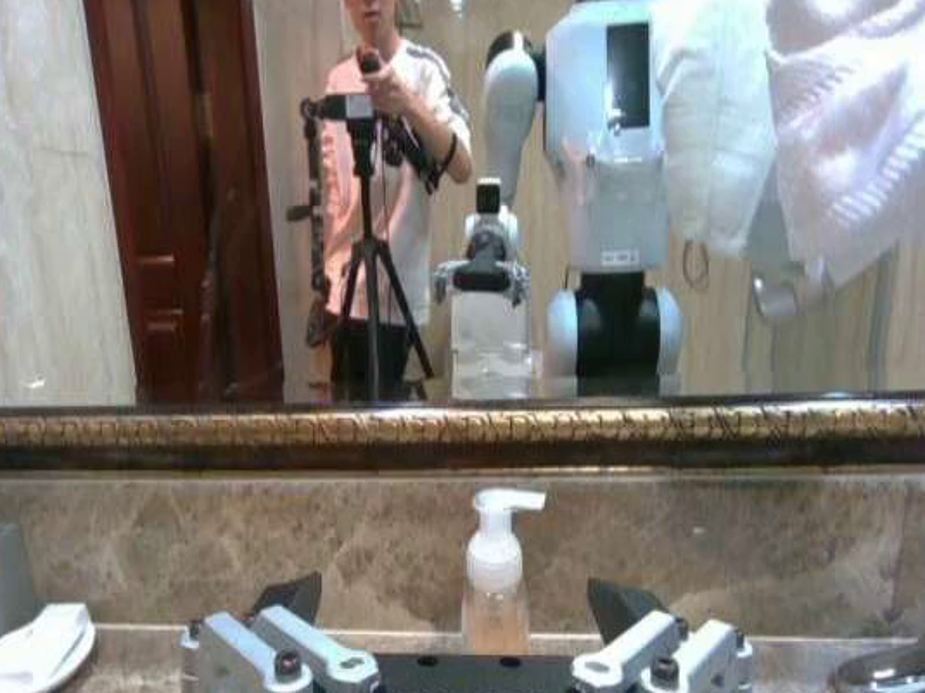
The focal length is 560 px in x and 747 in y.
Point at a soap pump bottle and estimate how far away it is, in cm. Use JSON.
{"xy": [495, 602], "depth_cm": 38.9}
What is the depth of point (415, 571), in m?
0.507
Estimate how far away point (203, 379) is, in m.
1.849
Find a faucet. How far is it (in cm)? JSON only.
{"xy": [922, 683], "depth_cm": 40.3}
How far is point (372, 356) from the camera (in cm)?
156.5
